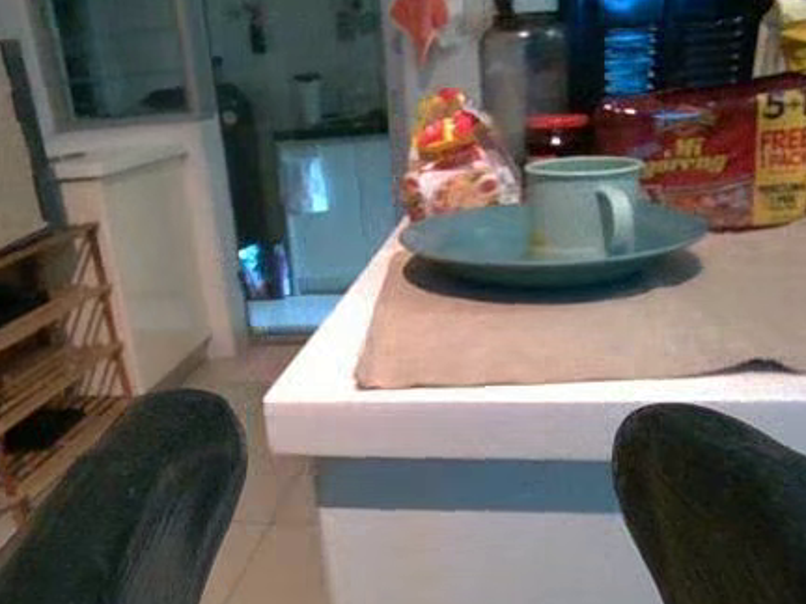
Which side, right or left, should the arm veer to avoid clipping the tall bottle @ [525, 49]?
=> Left.
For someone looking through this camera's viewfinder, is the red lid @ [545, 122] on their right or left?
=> Right.
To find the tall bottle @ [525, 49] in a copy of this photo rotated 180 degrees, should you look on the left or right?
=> Left.
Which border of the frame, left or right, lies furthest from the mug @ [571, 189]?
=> Left.
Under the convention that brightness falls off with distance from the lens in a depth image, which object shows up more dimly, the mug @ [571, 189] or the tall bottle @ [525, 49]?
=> The tall bottle.
